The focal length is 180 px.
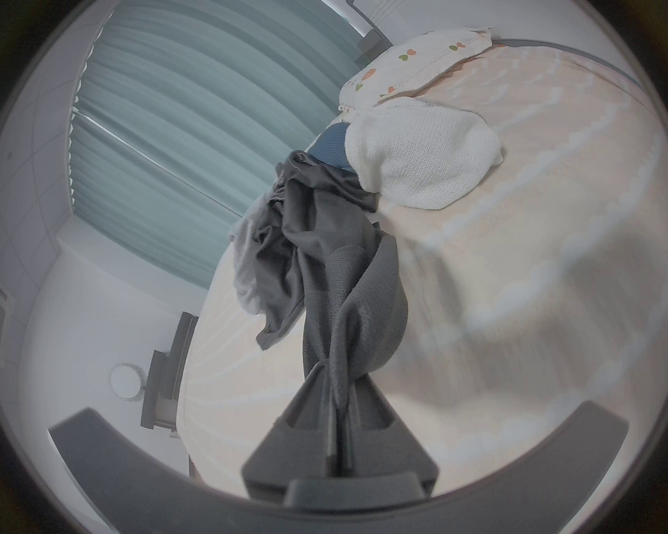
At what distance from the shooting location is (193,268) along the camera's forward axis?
208.0 cm

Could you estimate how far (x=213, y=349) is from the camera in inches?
19.36

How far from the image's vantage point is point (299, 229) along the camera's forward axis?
0.661 feet

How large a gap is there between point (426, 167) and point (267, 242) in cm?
23.2

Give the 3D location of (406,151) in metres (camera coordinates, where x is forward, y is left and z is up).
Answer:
(0.137, -0.066, 0.103)

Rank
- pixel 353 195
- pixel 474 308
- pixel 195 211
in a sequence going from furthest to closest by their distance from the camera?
pixel 195 211, pixel 353 195, pixel 474 308

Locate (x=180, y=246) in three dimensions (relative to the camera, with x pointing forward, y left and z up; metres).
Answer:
(1.763, 1.844, 0.251)

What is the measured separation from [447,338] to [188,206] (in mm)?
2069

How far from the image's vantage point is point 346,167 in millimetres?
225

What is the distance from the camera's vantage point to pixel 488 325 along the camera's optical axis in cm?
8.8

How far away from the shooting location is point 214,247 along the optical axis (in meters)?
1.839

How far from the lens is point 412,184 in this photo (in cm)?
15.6

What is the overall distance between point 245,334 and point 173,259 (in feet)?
8.209

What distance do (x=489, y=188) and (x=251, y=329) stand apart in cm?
41.5

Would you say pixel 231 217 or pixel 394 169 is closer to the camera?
pixel 394 169

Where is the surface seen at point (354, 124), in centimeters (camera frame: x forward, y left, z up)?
(14.5, -2.0, 13.7)

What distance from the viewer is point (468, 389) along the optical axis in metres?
0.079

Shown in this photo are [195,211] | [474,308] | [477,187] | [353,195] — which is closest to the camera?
[474,308]

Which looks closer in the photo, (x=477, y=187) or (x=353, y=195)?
(x=477, y=187)

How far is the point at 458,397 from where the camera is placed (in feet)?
0.265

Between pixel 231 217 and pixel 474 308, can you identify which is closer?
pixel 474 308

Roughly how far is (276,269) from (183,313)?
277.8 cm

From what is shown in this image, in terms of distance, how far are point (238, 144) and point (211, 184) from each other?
44.8cm
